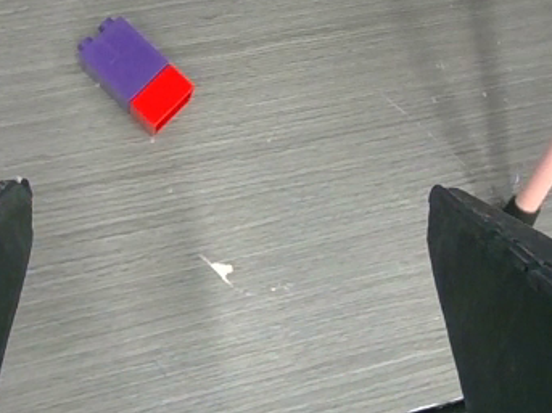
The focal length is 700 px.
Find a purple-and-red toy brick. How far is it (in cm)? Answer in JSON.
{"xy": [123, 60], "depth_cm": 37.6}
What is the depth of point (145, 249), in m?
0.39
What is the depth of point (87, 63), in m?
0.38
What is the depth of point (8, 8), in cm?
40.5
